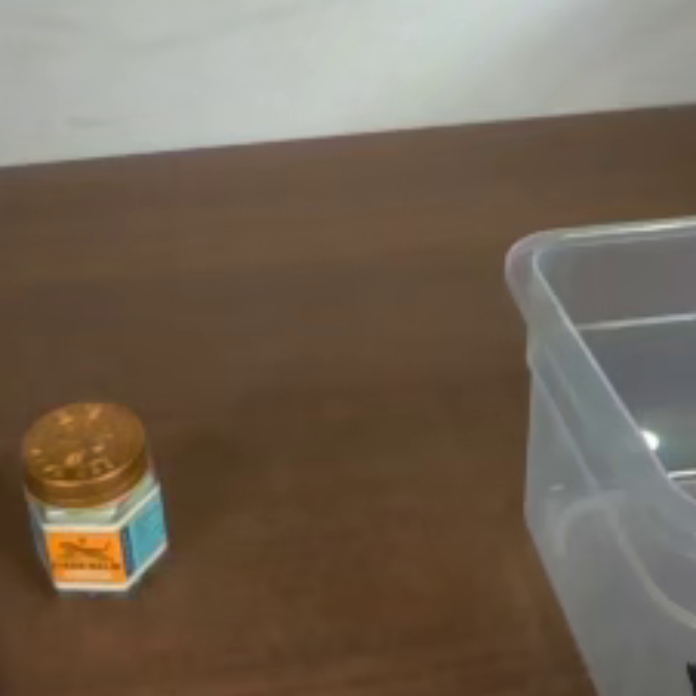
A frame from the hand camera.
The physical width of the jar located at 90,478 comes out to 0.038 m.
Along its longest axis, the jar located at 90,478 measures 0.059 m.
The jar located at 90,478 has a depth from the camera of 0.292 m.
